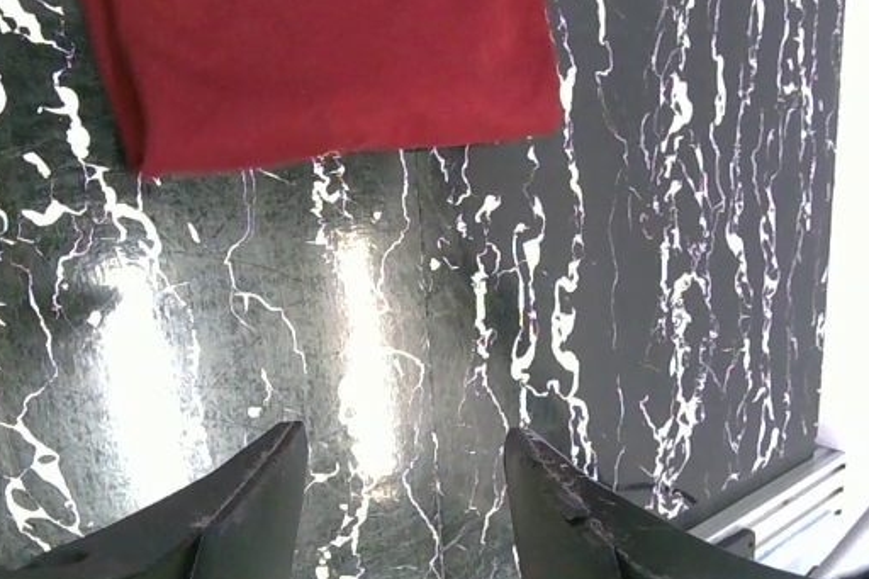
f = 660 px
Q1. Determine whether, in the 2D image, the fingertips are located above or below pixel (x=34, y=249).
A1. Below.

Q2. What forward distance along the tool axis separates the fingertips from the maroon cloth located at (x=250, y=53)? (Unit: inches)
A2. About 8.7 in.

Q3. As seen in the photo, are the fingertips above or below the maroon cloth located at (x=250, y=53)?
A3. Below.

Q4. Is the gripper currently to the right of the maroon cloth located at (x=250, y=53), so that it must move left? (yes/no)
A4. Yes.

